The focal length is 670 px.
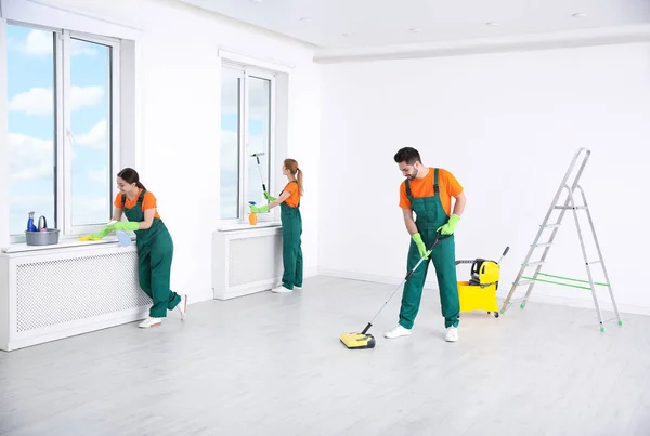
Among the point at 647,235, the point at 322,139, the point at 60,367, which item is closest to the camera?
the point at 60,367

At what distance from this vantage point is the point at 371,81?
25.6 ft

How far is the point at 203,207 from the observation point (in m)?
6.45

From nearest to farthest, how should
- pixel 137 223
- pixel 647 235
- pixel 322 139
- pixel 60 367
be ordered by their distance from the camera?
pixel 60 367
pixel 137 223
pixel 647 235
pixel 322 139

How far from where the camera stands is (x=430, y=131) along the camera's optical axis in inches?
292

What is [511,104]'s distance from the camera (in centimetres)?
691

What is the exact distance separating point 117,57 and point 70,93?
0.59 m

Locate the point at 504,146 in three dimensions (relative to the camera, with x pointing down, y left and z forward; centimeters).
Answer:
(-74, -186, 697)

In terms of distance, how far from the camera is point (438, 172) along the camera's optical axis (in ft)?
16.2

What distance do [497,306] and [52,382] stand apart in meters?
3.98

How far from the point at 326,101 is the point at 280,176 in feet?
3.81

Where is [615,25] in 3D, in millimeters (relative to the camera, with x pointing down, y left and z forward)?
(-1770, -2669, 6172)

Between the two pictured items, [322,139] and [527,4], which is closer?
[527,4]

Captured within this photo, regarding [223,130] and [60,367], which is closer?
[60,367]

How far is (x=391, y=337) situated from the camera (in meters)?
5.17

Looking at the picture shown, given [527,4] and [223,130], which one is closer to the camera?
[527,4]

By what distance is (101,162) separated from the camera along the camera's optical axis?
5.74 meters

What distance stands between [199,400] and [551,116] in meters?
4.65

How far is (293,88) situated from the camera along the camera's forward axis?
303 inches

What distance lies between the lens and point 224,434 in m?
3.28

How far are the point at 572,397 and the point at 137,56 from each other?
167 inches

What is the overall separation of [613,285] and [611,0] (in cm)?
267

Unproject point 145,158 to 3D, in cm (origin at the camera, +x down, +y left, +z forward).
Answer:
(-51, 154, 578)
